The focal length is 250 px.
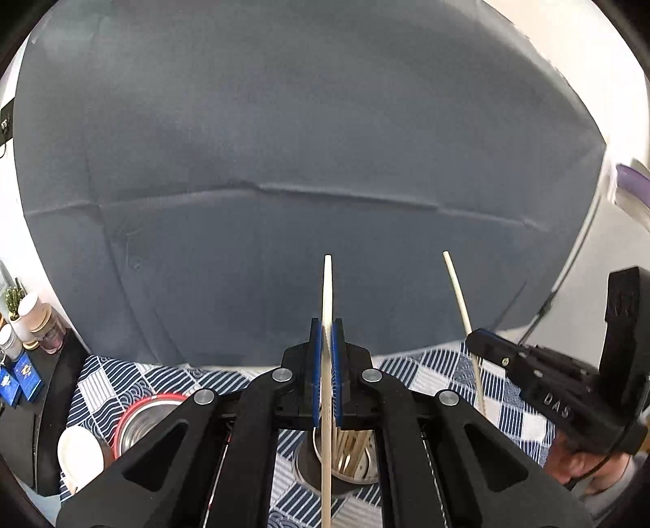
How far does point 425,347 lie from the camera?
48.3cm

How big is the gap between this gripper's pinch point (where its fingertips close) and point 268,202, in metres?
0.15

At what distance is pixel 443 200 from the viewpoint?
275mm

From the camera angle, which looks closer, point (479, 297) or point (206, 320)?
point (206, 320)

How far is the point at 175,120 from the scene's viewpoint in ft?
0.56

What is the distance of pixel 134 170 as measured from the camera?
184mm

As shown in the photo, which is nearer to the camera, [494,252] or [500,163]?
[500,163]

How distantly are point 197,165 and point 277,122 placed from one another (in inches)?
3.33

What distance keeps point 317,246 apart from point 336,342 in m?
0.19

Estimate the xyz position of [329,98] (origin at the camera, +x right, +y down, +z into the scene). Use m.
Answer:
(0.005, -0.151, 0.191)

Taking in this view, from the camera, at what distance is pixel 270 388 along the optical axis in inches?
2.76

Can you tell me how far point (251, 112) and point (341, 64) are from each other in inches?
3.69

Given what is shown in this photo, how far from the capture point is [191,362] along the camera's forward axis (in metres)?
0.36

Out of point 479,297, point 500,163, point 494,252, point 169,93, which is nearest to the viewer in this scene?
point 169,93

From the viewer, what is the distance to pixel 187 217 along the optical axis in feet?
0.74

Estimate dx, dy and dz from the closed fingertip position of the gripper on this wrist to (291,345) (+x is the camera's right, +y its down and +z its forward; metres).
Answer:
(-0.050, 0.092, 0.247)

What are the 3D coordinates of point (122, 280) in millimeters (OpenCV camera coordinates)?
(-266, 22, 250)

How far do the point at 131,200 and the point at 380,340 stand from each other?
428 millimetres

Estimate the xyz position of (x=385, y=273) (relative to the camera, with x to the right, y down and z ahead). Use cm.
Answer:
(8.2, 1.1, 32.5)

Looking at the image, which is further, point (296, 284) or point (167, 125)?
point (296, 284)

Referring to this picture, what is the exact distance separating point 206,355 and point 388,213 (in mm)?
348

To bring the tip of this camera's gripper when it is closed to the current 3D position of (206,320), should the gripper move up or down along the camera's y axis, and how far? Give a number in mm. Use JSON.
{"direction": "down", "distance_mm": 42}

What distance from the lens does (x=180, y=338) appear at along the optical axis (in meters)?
0.33

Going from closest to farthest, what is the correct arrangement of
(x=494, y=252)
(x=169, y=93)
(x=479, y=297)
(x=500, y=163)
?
(x=169, y=93), (x=500, y=163), (x=494, y=252), (x=479, y=297)

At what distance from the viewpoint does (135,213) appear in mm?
208

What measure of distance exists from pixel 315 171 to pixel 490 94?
24.4cm

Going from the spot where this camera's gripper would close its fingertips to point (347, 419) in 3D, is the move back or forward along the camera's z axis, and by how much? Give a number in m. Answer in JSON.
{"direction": "back", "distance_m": 0.067}
